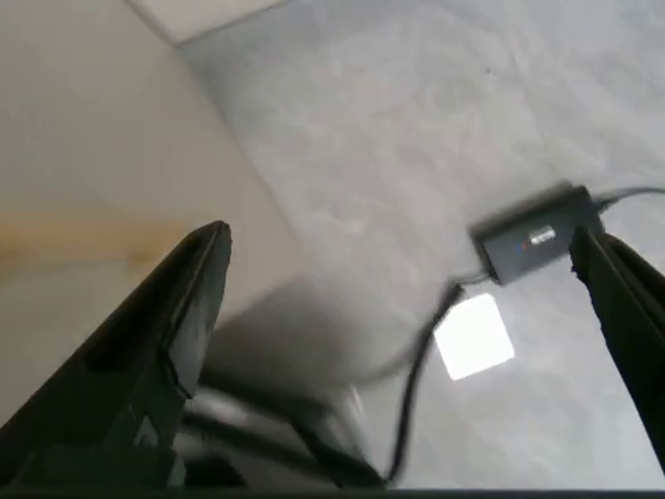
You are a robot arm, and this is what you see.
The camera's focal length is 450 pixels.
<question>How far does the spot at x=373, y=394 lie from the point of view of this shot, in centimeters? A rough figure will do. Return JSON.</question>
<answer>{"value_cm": 83}</answer>
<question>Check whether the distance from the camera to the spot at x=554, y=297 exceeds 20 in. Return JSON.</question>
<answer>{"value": true}</answer>
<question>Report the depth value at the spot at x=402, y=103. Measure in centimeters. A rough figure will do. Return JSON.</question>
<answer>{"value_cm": 77}</answer>
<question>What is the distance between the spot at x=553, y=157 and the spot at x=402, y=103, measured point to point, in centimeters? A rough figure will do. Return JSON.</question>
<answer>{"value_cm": 29}</answer>
